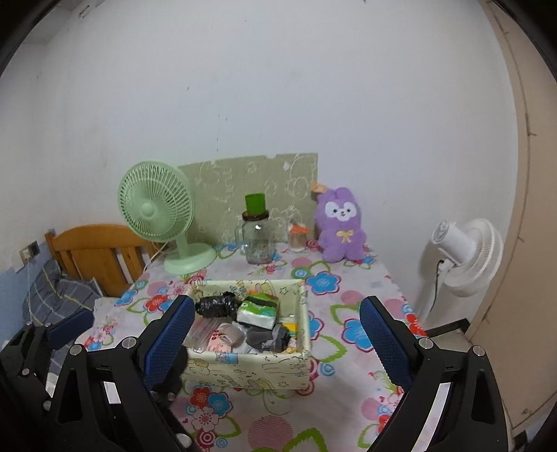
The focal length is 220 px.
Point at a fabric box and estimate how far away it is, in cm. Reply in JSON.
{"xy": [283, 371], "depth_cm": 22.0}
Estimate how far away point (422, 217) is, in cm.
65.6
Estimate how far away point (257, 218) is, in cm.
53.6
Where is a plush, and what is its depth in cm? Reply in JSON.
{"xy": [343, 237], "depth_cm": 54.7}
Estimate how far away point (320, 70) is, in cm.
48.2
